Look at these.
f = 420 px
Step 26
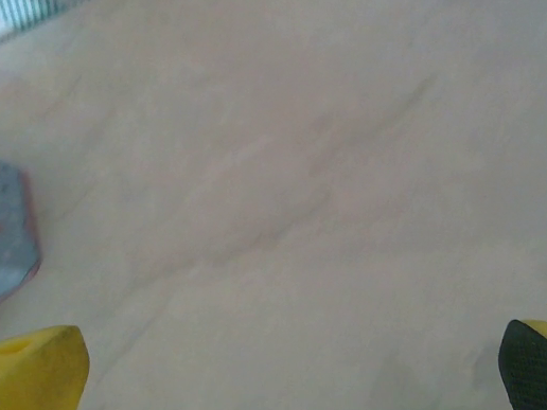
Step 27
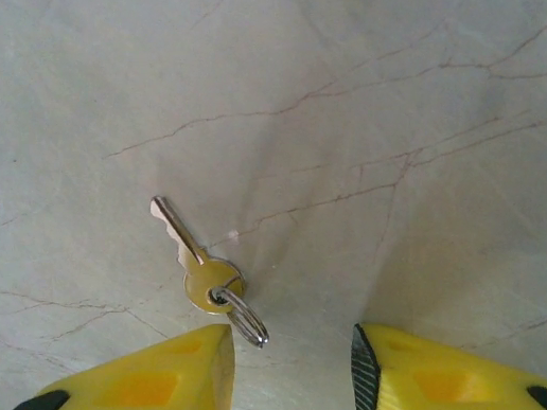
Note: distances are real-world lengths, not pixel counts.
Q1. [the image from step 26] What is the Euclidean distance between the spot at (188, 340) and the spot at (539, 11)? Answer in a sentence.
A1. The segment joining the spot at (188, 340) and the spot at (539, 11) has a length of 292 mm.

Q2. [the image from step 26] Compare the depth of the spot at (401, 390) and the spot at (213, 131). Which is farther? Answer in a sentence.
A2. Between the spot at (401, 390) and the spot at (213, 131), the object deeper in the scene is the spot at (213, 131).

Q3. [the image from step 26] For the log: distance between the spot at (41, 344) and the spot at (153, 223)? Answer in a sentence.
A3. The 3D distance between the spot at (41, 344) and the spot at (153, 223) comes to 237 mm.

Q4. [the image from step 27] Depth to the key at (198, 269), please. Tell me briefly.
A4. The key at (198, 269) is at a depth of 96 mm.

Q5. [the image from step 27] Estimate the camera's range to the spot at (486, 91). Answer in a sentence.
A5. The distance from the camera to the spot at (486, 91) is 60 mm.

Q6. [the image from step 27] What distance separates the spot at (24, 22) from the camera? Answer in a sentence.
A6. Along the camera's viewing axis, the spot at (24, 22) is 79 mm out.

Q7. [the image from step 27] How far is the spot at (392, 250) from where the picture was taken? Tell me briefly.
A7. The camera depth at the spot at (392, 250) is 79 mm.

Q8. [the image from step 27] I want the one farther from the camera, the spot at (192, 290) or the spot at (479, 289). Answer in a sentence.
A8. Comparing the spot at (479, 289) and the spot at (192, 290), the more distant object is the spot at (192, 290).

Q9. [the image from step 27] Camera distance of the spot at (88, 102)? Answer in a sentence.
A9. The picture puts the spot at (88, 102) at a depth of 83 mm.

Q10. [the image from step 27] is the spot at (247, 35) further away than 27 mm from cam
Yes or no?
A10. Yes

